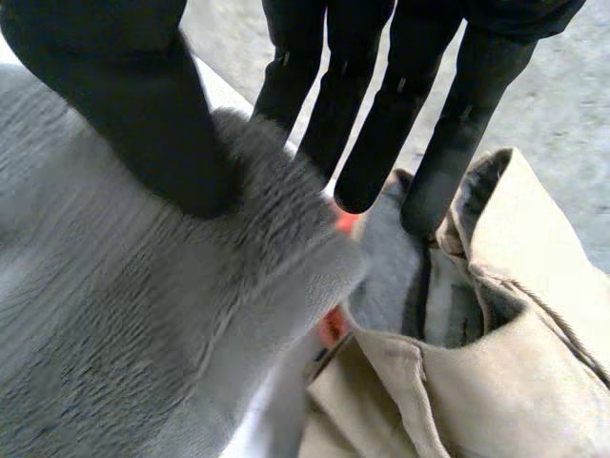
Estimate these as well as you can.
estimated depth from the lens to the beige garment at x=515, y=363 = 99 millimeters
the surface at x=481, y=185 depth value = 192 millimeters
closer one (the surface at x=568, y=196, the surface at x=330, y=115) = the surface at x=330, y=115
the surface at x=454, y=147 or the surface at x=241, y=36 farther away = the surface at x=241, y=36
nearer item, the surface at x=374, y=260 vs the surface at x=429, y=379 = the surface at x=429, y=379
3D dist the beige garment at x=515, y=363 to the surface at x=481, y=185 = 115 millimeters
